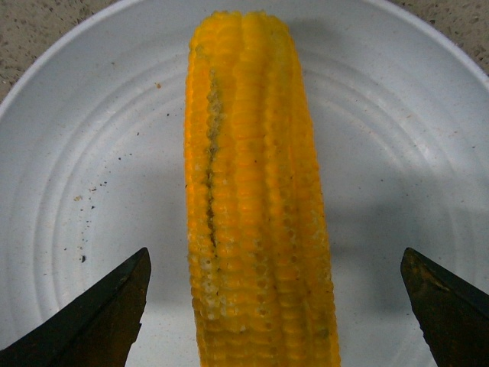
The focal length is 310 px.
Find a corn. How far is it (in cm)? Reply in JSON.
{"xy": [260, 267], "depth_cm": 8.5}
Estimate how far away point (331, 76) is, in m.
0.12
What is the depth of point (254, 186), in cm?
8.6
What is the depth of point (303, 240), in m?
0.09
